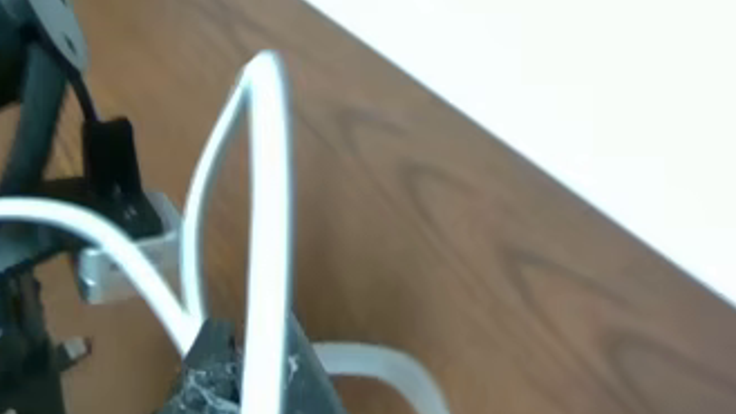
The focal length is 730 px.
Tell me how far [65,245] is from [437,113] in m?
0.521

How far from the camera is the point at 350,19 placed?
793mm

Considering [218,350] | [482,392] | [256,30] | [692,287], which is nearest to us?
[218,350]

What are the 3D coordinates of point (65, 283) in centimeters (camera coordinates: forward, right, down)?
(51.8, -22.4, 5.8)

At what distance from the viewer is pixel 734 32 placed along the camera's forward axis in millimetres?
527

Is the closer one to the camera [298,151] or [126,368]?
[126,368]

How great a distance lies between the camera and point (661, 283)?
62.7 centimetres

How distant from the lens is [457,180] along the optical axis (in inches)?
26.26

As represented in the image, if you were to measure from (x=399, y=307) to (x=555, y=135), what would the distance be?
0.222m

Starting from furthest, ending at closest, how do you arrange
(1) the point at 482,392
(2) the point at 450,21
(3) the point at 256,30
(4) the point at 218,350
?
(3) the point at 256,30 → (2) the point at 450,21 → (1) the point at 482,392 → (4) the point at 218,350

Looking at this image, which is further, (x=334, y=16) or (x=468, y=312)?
(x=334, y=16)

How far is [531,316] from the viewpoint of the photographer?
0.581 meters

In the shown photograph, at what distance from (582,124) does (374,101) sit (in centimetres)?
19.0

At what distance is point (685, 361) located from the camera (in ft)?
1.901

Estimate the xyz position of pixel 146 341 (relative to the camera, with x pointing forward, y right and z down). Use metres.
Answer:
(0.502, -0.155, 0.095)

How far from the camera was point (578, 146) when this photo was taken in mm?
657

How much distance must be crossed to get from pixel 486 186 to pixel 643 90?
148 millimetres

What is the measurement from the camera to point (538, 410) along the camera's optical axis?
53.0 cm

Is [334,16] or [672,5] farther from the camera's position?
[334,16]

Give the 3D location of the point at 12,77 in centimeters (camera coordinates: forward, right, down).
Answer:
(19.0, -10.1, -3.6)

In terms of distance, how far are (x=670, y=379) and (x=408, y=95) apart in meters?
0.332

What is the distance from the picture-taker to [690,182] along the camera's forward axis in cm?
59.7

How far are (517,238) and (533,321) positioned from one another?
79mm
